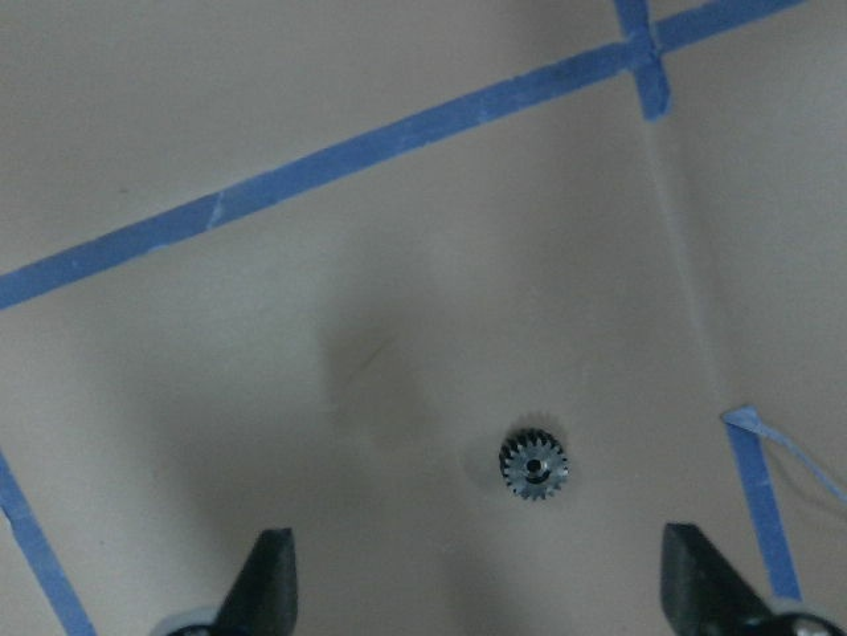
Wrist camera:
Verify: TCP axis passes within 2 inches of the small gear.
Yes
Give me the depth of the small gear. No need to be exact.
8 inches
